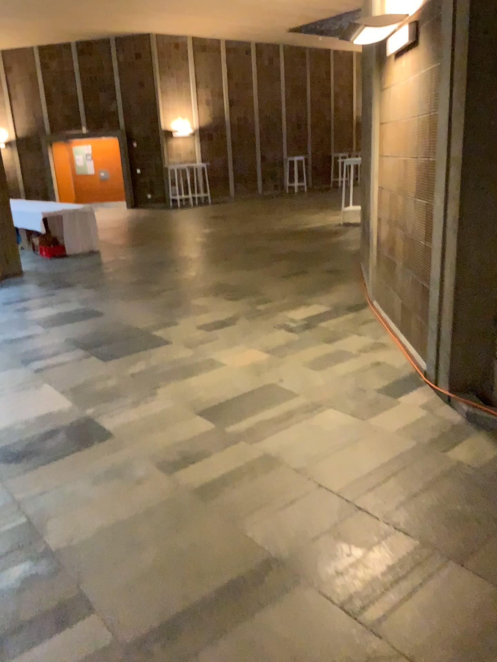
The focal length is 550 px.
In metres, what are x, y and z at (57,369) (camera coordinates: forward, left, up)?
(3.94, 1.35, -0.33)

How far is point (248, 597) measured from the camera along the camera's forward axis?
6.07 feet

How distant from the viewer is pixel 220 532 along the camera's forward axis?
2.17 m

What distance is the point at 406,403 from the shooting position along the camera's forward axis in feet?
10.4

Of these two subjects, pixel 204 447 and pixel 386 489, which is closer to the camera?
pixel 386 489

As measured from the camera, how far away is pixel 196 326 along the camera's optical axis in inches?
183

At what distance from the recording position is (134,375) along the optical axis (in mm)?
3756

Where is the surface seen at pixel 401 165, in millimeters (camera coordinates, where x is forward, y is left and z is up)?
(3867, -1072, 1104)

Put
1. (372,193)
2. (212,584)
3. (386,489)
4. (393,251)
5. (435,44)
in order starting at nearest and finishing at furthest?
1. (212,584)
2. (386,489)
3. (435,44)
4. (393,251)
5. (372,193)

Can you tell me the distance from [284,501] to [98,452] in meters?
1.03

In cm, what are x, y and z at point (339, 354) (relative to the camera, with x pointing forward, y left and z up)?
(394, -65, -22)

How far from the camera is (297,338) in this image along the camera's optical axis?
4.27 m

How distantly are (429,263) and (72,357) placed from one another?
262 cm

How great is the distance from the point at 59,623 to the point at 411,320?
2.80m

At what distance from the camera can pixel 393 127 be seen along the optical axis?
13.1 ft

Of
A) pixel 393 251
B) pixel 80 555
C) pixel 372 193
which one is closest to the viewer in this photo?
pixel 80 555

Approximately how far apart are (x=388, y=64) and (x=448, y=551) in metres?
3.38

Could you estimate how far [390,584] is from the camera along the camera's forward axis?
6.13 feet

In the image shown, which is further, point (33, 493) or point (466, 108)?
point (466, 108)

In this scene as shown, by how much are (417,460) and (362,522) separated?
21.2 inches

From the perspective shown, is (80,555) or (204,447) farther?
(204,447)

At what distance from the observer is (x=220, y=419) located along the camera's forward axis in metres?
3.08

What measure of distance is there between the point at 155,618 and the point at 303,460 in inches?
41.9
